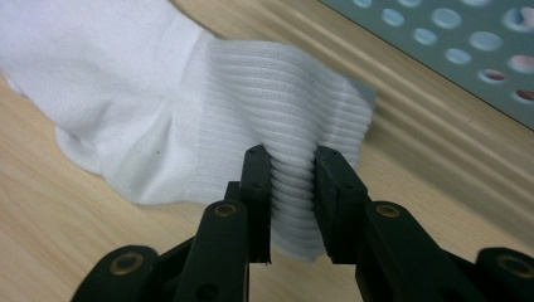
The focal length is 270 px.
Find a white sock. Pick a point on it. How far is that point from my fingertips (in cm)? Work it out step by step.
Where the fingertips would meet: at (288, 166), depth ≈ 11.2 cm
White sock: at (161, 97), depth ≈ 11.6 cm
Forward = object depth - fingertip depth = 11.6 - 11.2 = 0.4 cm
Right of the fingertips ≈ -5.3 cm
Down from the fingertips ≈ -2.9 cm
Straight-line distance = √(forward² + right² + down²) = √(0.4² + (-5.3)² + (-2.9)²) = 6.1 cm
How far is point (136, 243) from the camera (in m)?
0.14
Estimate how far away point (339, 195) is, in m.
0.07
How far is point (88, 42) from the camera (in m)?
0.12
